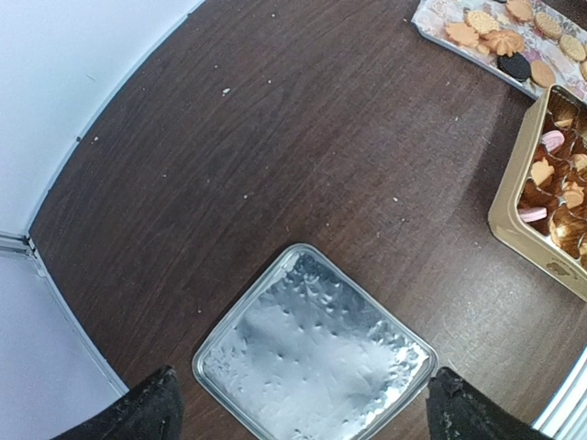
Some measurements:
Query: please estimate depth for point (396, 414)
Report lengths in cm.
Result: 25.8 cm.
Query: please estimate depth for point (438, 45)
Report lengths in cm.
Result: 31.4 cm.
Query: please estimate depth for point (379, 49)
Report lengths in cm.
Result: 32.4 cm.
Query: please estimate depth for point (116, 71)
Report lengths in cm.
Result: 38.0 cm.
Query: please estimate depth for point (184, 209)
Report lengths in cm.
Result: 32.8 cm.
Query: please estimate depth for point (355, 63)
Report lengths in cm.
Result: 32.5 cm.
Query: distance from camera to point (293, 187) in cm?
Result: 31.2 cm.
